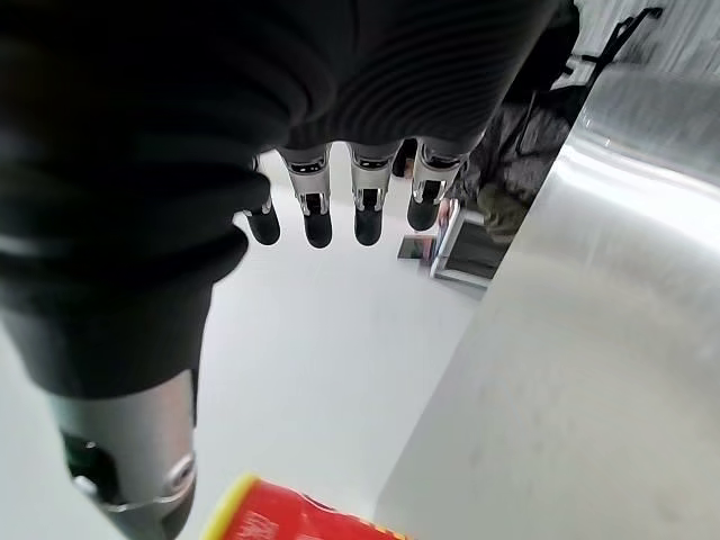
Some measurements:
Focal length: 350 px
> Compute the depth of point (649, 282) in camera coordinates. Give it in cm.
23
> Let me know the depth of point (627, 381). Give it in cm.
23
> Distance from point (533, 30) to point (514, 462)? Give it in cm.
37
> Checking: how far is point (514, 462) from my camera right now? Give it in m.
0.33
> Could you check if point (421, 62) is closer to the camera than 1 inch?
nope
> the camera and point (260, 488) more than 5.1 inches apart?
yep
